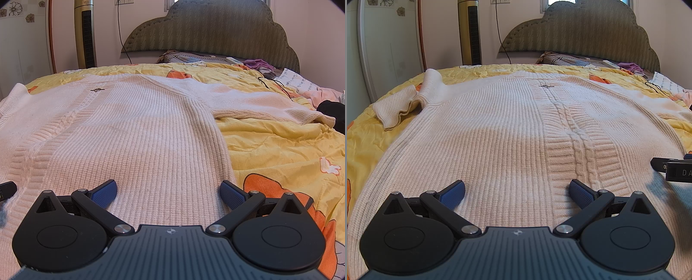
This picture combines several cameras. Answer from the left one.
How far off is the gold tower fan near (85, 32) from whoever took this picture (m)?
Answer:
0.688 m
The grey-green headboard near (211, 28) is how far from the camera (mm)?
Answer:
1105 mm
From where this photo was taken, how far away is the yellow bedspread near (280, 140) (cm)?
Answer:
20.9 cm
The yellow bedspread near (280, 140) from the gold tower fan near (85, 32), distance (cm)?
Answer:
107.0 cm
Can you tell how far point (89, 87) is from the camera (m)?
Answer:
0.346 m
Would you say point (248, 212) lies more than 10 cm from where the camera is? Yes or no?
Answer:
no
